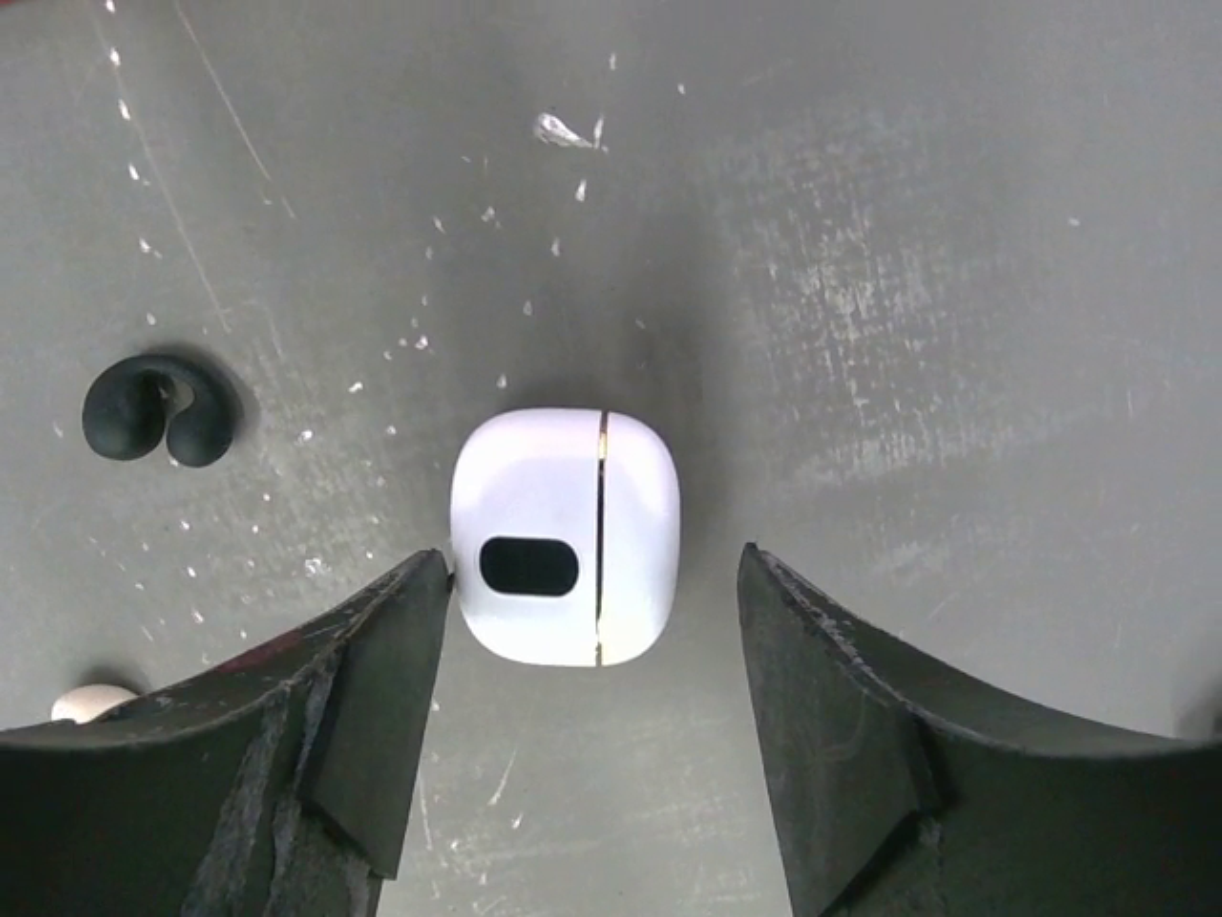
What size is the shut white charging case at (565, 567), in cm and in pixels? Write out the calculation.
True size: about 5.1 cm
Edge pixels: (565, 407), (565, 665)
Size in pixels = 665 - 407 = 258 px
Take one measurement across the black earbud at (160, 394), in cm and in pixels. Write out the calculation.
True size: about 2.0 cm
Edge pixels: (155, 448), (164, 355)
Size in pixels = sqrt((164 - 155)^2 + (448 - 355)^2) = 93 px
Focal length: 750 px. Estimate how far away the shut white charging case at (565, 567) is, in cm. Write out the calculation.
Distance = focal length * true size / size in pixels = 750 * 5.1 / 258 = 14.8 cm
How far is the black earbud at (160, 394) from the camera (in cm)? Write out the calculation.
Distance = focal length * true size / size in pixels = 750 * 2.0 / 93 = 16.1 cm
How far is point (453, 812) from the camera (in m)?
0.192
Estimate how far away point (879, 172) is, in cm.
13.8
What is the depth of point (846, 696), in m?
0.086
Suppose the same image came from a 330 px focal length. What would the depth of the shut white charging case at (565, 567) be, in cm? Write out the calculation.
Distance = focal length * true size / size in pixels = 330 * 5.1 / 258 = 6.5 cm
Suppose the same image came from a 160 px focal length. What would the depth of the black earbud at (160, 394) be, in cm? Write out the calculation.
Distance = focal length * true size / size in pixels = 160 * 2.0 / 93 = 3.4 cm
